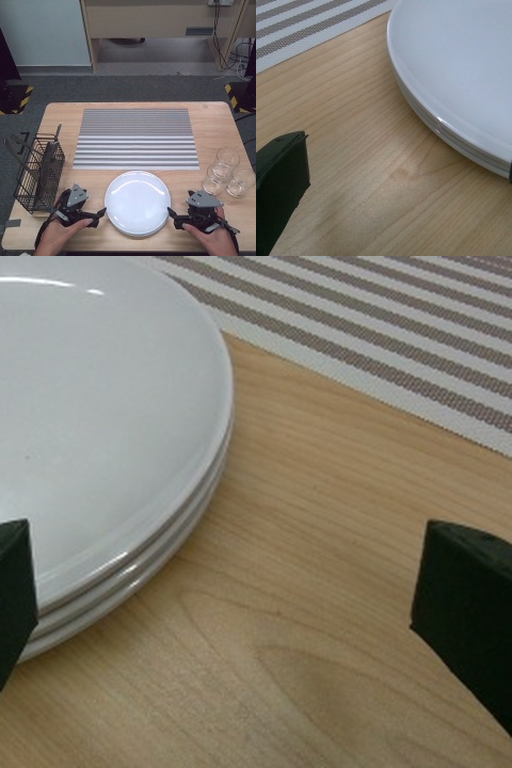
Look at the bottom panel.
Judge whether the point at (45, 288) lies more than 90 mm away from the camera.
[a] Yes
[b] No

[a]

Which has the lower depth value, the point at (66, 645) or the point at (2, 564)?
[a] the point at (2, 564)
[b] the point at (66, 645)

[a]

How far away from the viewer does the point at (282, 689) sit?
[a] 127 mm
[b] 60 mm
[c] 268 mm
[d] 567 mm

[a]

